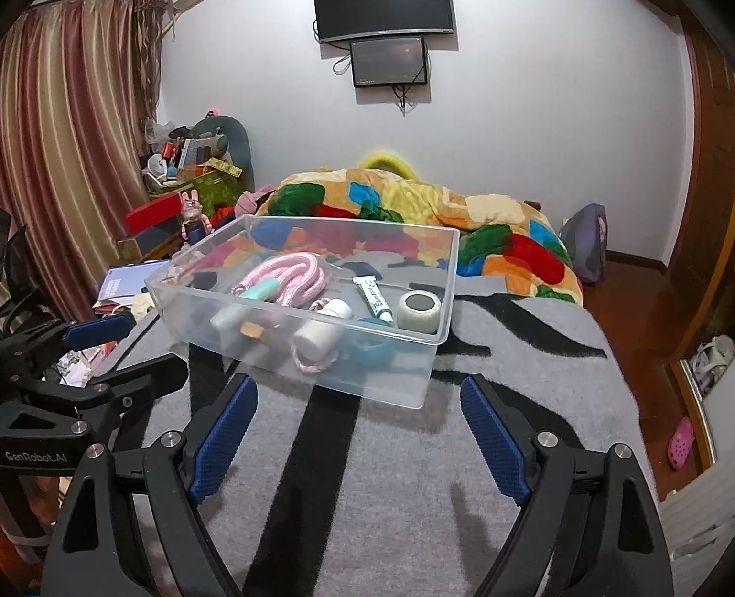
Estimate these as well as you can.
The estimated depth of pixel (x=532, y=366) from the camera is 21.6 cm.
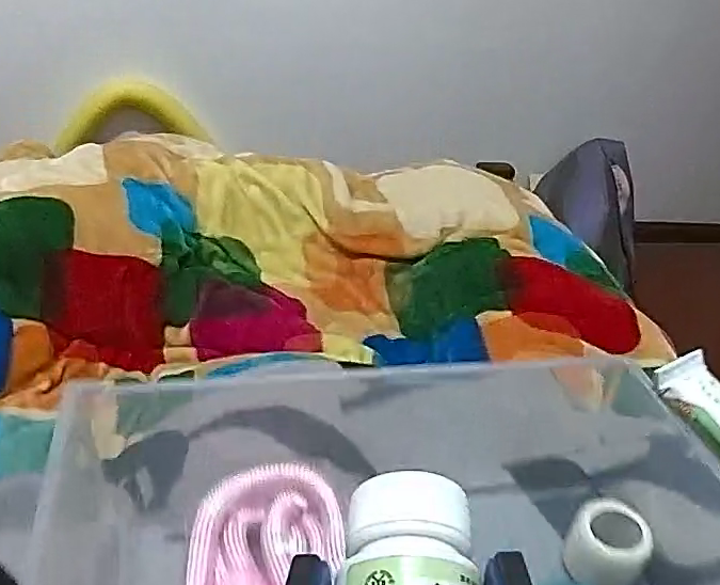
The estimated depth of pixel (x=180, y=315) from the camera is 71.4 cm.
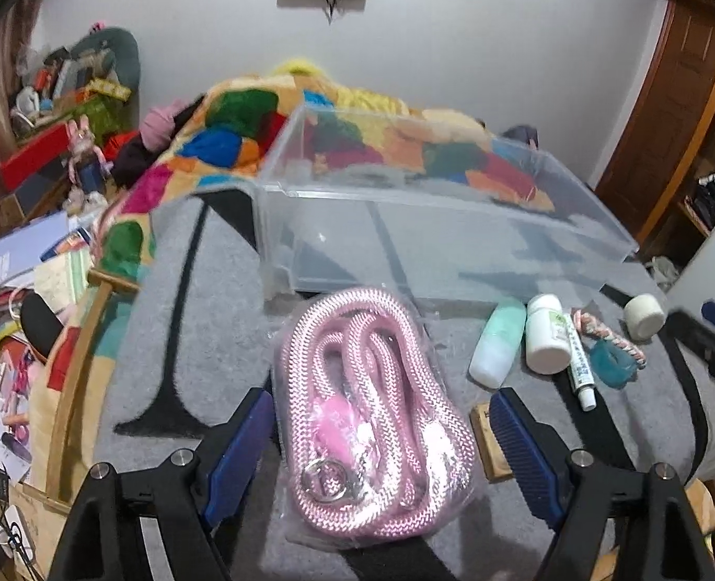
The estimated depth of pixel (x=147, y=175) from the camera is 48.2 cm.
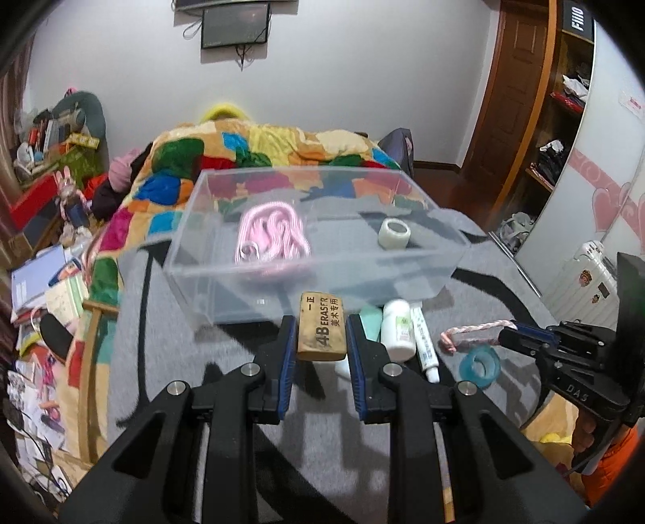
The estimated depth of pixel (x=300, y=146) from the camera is 79.2 cm.
